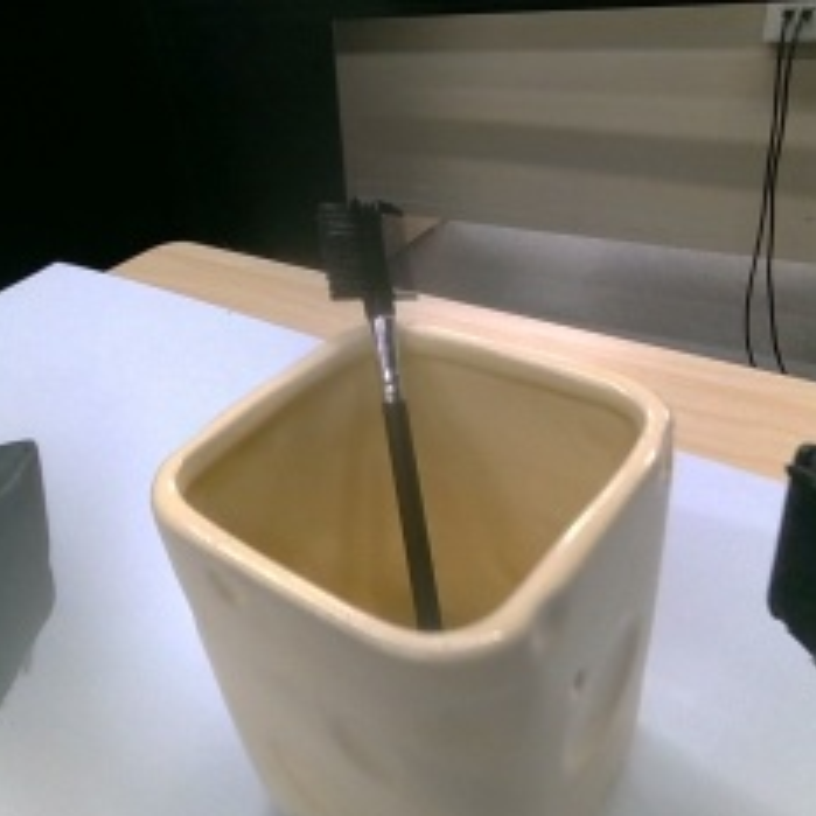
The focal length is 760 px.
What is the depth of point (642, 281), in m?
1.497
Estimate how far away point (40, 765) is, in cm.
22.4
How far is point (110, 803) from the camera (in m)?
0.210
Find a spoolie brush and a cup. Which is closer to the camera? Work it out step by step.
Spoolie brush: at (393, 404), depth ≈ 17.9 cm
Cup: at (439, 698), depth ≈ 11.2 cm
Depths: 11.2 < 17.9
Closer to the camera: cup
